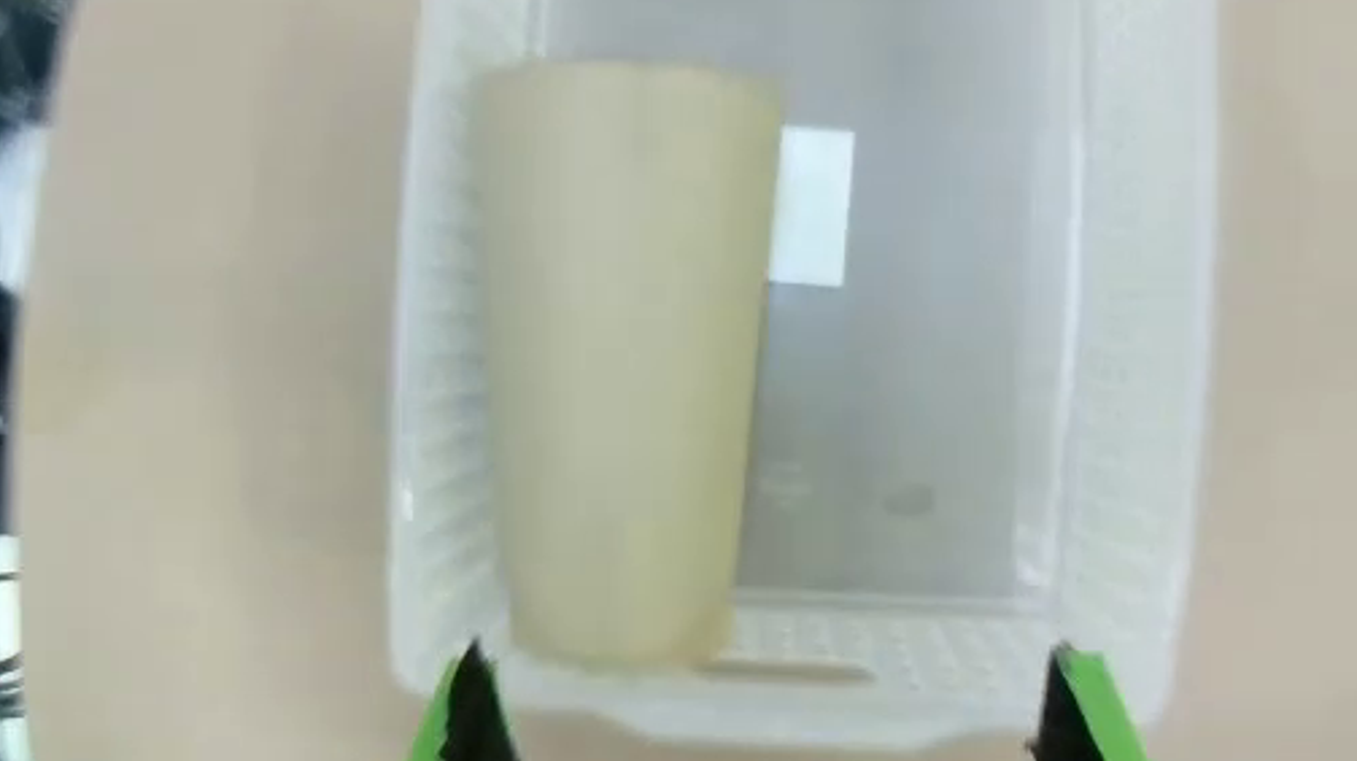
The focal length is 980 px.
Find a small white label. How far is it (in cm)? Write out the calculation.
Position in the image: (813, 203)
Endpoints: (806, 284), (818, 128)
Apparent size = √((818 − 806)² + (284 − 128)²) = 156 px
Real size ≈ 5.2 cm
Depth = focal length × real size ÷ apparent size = 980 × 5.2 ÷ 156 = 32.7 cm
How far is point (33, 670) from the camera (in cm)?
31.7
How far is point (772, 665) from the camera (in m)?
0.32
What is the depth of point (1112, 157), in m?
0.31
